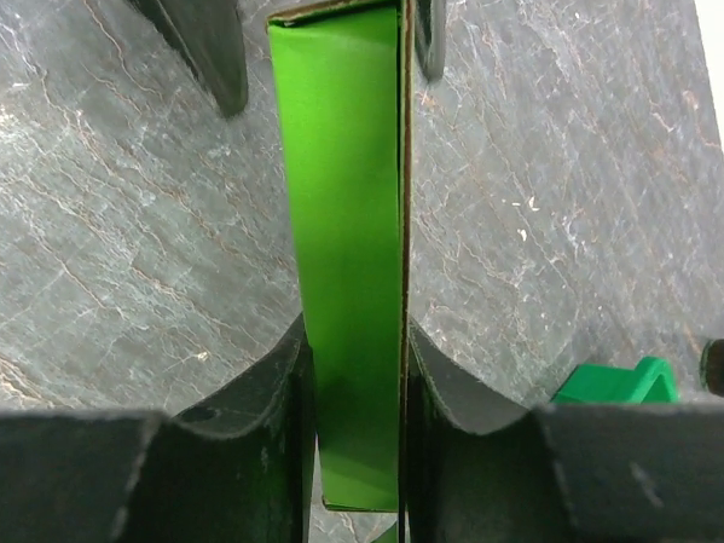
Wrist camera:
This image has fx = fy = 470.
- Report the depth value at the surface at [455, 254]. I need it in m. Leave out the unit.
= 0.301
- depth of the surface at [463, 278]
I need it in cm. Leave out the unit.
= 30.6
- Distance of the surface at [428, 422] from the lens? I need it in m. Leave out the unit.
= 0.075
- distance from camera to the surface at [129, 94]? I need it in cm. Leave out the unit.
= 19.6
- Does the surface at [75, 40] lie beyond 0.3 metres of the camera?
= Nope.
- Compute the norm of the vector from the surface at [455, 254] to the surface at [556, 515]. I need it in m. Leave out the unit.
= 0.272
